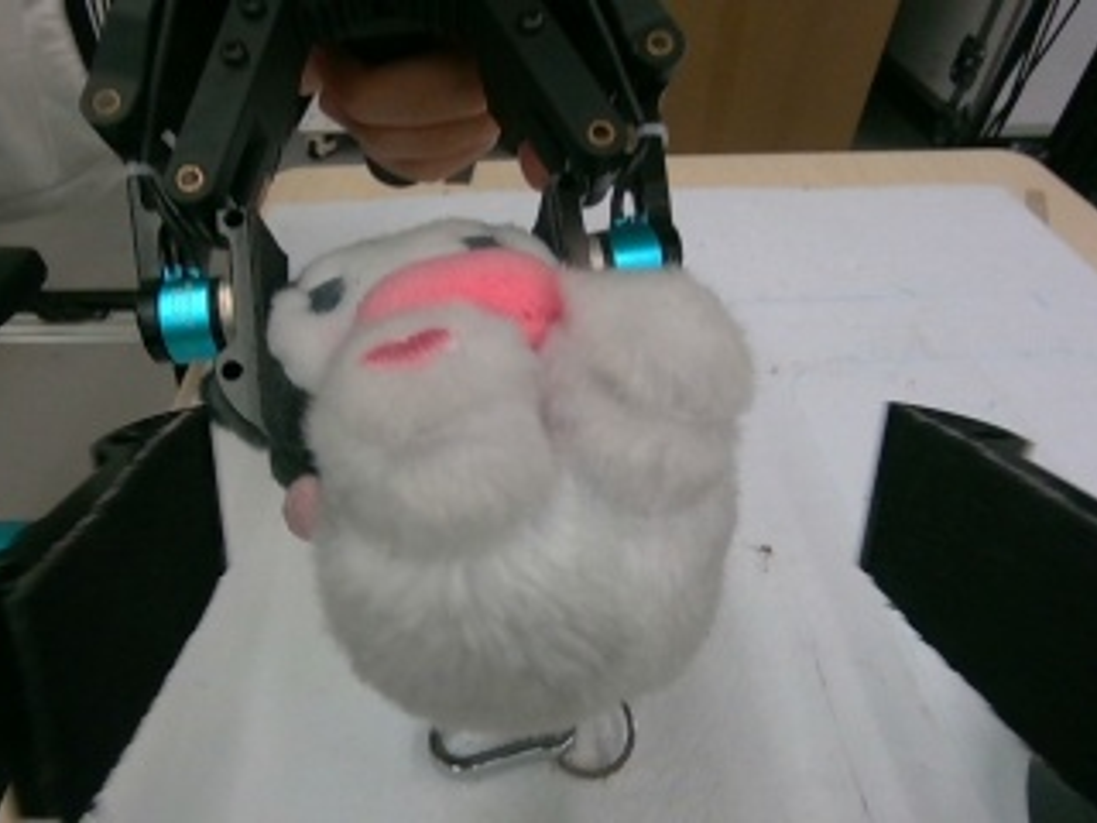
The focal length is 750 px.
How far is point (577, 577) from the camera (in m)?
0.068
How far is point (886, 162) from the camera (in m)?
0.574
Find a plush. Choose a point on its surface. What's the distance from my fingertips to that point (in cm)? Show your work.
Where the fingertips would meet: pixel (522, 453), depth ≈ 11.2 cm
Plush: pixel (529, 385), depth ≈ 7.0 cm
Ahead = object depth − fingertip depth = 7.0 − 11.2 = -4.2 cm
Right of the fingertips ≈ -0.3 cm
Down from the fingertips ≈ -0.9 cm
Total distance = √(ahead² + right² + down²) = √((-4.2)² + (-0.3)² + (-0.9)²) = 4.3 cm
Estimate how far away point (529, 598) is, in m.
0.068
